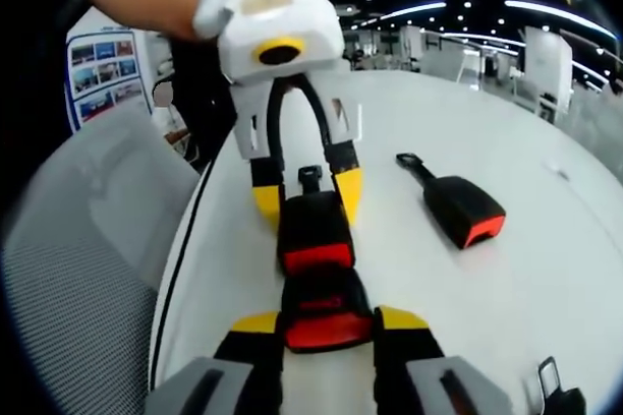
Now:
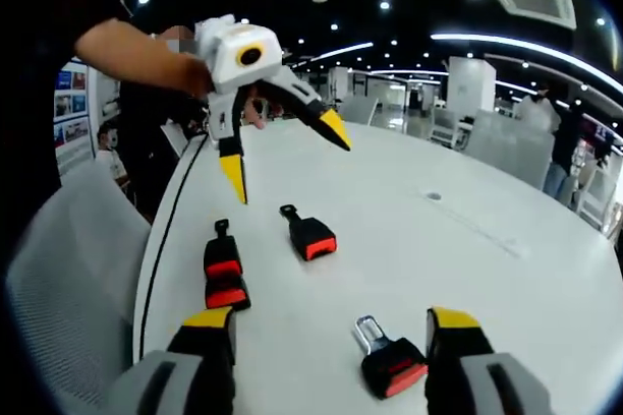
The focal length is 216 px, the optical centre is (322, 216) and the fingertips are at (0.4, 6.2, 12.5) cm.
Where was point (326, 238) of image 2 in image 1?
[493, 215]
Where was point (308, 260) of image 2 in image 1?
[464, 247]
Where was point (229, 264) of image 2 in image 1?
[330, 251]
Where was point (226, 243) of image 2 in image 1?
[323, 207]
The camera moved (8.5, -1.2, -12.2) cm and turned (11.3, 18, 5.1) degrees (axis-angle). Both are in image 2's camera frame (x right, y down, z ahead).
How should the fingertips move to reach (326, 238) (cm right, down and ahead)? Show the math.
In image 1: (493, 215)
Lens distortion: too large to triangulate
Estimated depth ≈ 28.3 cm
Right of the camera = (x - centre x) · depth / focal length = (326 - 322) · 28.3 / 216 = 0.5 cm
Down from the camera = (y - centre y) · depth / focal length = (238 - 216) · 28.3 / 216 = 2.9 cm
From the fingertips = (right, down, depth) - fingertips = (0.5, 2.9, 28.3) - (0.4, 6.2, 12.5) = (0.1, -3.3, 15.8) cm
Would closing now pinch that exact spot? no
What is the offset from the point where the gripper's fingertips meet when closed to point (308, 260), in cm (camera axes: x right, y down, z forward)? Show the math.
In image 1: (464, 247)
Lens distortion: too large to triangulate
Estimated depth ≈ 28.7 cm
Right of the camera ≈ -1.8 cm
Down from the camera ≈ 6.0 cm
From the fingertips = (right, down, depth) - fingertips = (-1.8, 6.0, 28.7) - (0.4, 6.2, 12.5) = (-2.2, -0.2, 16.2) cm
Would closing now pinch that exact spot? no
